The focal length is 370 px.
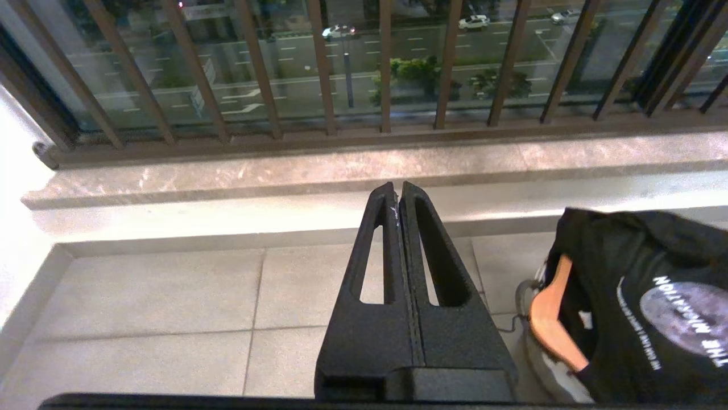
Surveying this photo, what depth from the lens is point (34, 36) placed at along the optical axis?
65.7cm

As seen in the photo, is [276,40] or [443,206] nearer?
[276,40]

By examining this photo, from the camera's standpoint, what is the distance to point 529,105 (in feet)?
2.763

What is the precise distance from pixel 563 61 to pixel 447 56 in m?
0.239

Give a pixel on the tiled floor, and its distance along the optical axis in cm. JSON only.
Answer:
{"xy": [171, 307], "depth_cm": 95.6}

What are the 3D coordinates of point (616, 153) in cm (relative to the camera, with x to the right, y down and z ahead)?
(58.4, -13.0, 84.6)

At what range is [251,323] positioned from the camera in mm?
921

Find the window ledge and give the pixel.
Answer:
(284, 171)

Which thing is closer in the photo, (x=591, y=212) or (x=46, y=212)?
(x=591, y=212)

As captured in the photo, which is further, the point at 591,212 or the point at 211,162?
the point at 211,162

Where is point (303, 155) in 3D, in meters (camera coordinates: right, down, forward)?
(-0.139, -0.128, 0.876)

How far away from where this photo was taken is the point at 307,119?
33.35 inches

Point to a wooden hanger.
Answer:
(549, 318)

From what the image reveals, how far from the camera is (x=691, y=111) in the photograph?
849mm

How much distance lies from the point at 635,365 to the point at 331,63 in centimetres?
71.5

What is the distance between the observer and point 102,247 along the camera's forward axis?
3.385 feet

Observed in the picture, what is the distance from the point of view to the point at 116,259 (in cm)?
105.2

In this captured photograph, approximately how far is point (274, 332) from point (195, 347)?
19.4 cm

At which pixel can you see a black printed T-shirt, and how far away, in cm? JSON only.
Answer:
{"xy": [642, 296], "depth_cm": 59.9}

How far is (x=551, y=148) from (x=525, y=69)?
200 mm

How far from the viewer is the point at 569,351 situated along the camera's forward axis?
50.0 centimetres
